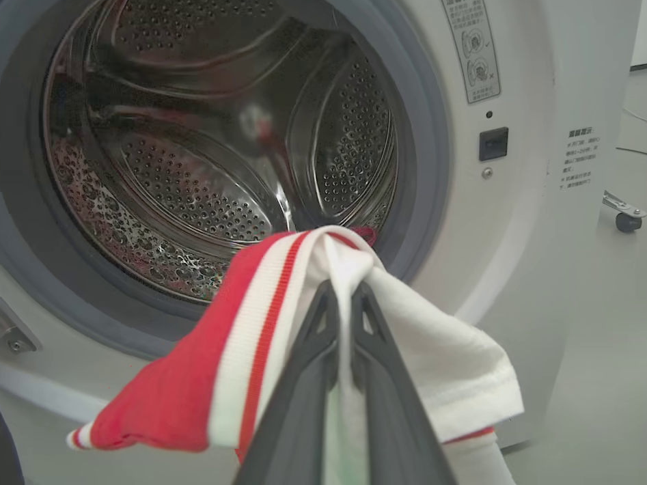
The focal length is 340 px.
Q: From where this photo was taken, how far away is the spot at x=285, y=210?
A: 60.6 centimetres.
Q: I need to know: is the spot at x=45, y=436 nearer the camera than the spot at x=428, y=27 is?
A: Nope.
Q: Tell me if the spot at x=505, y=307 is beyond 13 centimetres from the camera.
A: Yep.
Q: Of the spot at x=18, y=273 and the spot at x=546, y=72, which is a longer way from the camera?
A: The spot at x=18, y=273.
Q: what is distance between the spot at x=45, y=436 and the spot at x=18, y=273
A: 19.9 centimetres.
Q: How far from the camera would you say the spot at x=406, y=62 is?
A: 19.3 centimetres.
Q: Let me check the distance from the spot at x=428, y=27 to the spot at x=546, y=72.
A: 7.8 centimetres.
